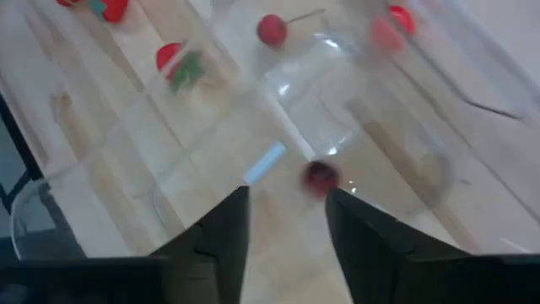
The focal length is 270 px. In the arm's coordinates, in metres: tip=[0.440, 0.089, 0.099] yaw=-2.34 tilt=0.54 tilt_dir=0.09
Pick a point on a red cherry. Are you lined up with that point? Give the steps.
Red cherry: pixel (272, 25)
Going straight down, the gripper lands at: (339, 173)
Offset right in the picture ≈ -0.045 m
Offset up in the picture ≈ 0.110 m
Picture right, in the arm's axes = (cos(yaw), sin(yaw)) = (cos(-2.34), sin(-2.34)) = (-0.696, -0.718)
Picture up, in the arm's axes = (-sin(yaw), cos(yaw)) = (0.718, -0.696)
Move = offset right × picture right + offset up × picture up = -0.045 × (-0.696, -0.718) + 0.110 × (0.718, -0.696) = (0.110, -0.044) m
Target = tip + move = (0.440, 0.089) + (0.110, -0.044) = (0.550, 0.045) m
Distance to move = √(0.110² + (-0.044)²) = 0.118 m
Lined up (within 0.02 m)? 0.118 ≥ 0.02, so no
